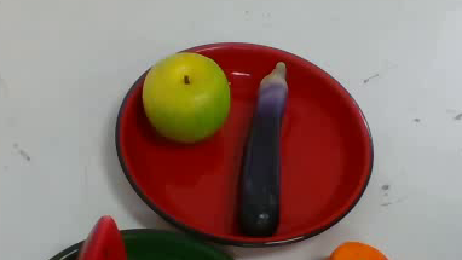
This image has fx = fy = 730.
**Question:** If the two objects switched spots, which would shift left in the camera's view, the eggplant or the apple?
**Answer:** the eggplant

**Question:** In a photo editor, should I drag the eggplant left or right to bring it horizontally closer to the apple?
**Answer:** left

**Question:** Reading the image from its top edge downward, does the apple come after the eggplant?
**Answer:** no

